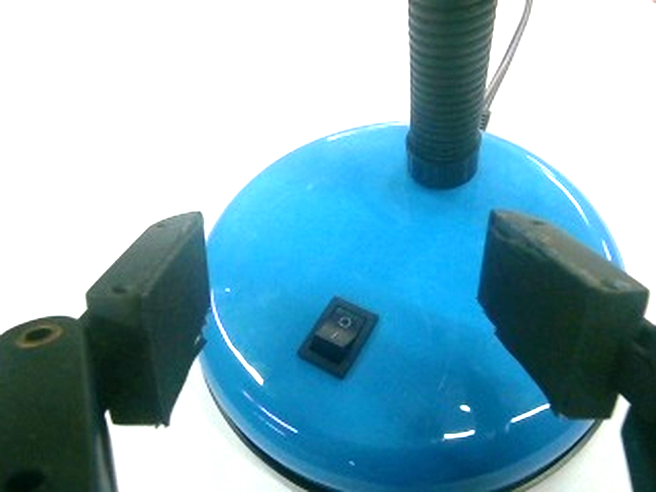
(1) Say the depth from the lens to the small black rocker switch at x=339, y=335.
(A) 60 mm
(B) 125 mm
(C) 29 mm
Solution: B
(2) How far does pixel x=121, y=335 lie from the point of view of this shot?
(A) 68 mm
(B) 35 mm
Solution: A
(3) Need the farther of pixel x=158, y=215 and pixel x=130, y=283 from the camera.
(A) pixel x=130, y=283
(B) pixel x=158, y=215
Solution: B
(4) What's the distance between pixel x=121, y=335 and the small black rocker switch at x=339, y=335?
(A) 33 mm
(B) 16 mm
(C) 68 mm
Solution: C
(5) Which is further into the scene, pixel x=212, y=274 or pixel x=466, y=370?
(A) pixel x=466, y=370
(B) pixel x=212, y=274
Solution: B
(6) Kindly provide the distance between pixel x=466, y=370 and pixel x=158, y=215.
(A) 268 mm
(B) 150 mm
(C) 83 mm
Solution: B
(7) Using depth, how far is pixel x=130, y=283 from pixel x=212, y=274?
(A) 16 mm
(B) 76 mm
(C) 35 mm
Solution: B
